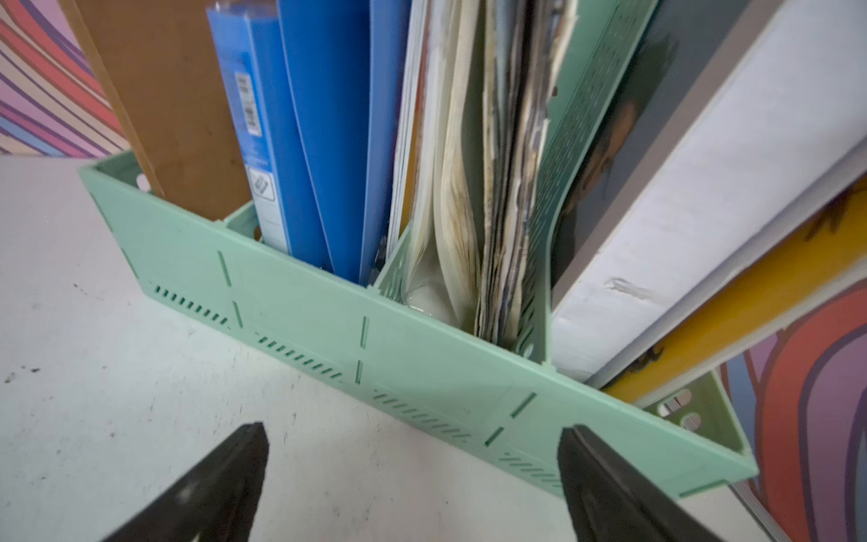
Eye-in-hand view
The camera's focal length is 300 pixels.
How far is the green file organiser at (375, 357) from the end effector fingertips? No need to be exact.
0.07 m, roughly.

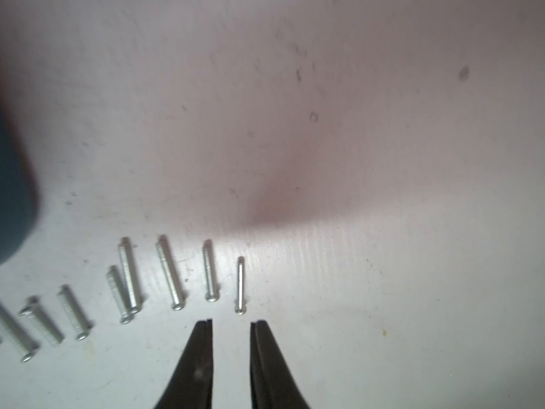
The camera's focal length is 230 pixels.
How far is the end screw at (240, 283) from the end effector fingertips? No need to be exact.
0.06 m, roughly.

